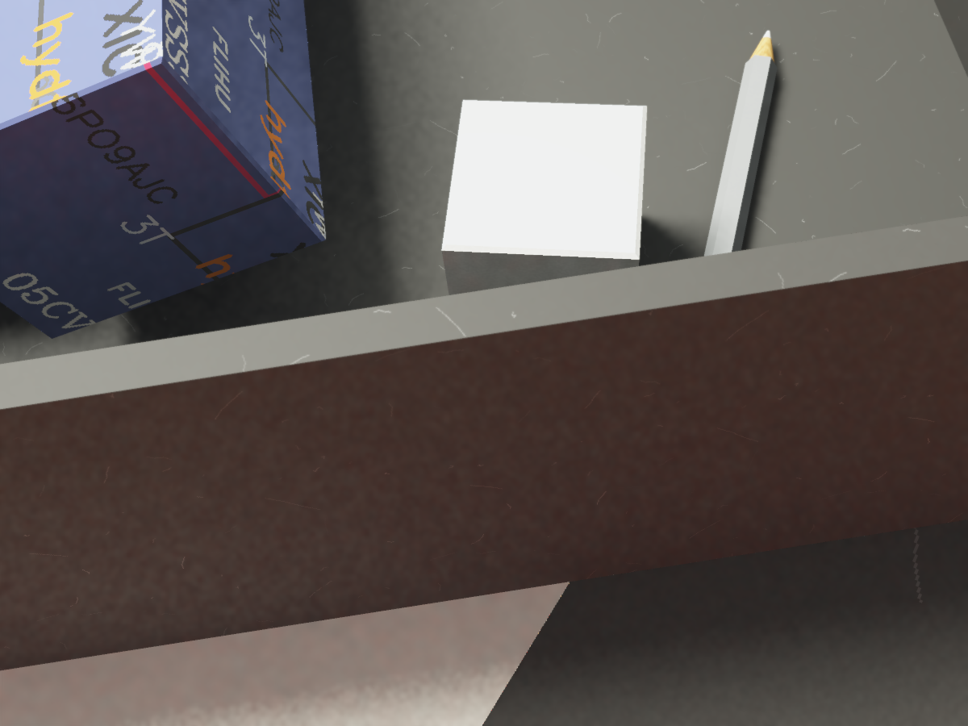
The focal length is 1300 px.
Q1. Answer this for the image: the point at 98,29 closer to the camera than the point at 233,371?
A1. No

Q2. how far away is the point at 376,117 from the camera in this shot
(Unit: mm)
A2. 391

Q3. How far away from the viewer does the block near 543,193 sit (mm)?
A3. 315

